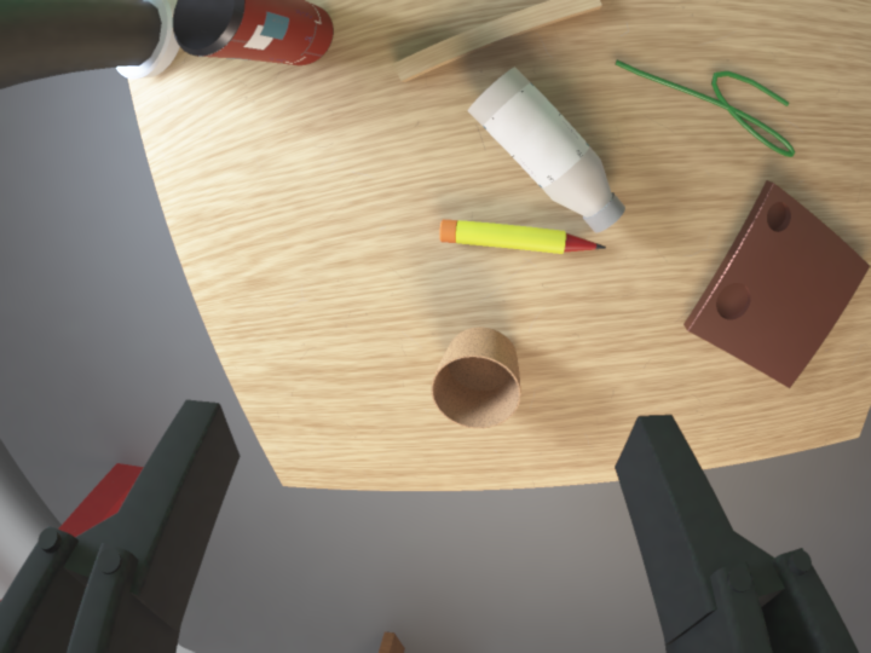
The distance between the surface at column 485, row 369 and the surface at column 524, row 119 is 22 cm.
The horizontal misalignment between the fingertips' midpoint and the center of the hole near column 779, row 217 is 23 cm.
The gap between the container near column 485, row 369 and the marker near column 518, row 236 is 7 cm.
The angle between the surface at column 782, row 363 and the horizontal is 0°.
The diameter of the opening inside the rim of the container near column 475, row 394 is 7 cm.
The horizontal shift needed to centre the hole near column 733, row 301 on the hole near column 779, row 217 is 8 cm.
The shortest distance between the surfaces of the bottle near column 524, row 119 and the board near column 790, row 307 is 11 cm.
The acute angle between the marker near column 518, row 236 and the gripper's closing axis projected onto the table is 0°.
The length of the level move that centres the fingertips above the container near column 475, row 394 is 15 cm.
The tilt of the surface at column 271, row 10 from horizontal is 90°.
